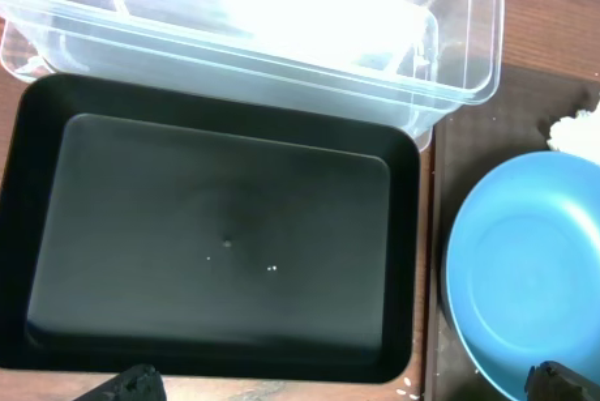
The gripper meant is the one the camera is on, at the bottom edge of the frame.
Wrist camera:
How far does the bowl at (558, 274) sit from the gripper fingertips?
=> Approximately 33.3 centimeters
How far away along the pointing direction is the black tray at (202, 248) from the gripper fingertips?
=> Approximately 20.3 centimeters
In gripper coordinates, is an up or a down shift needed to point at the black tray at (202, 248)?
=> Down
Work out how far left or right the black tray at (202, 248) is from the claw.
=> 10.3 centimeters left
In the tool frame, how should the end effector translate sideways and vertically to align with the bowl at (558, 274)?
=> 18.8 centimeters right; 12.1 centimeters down
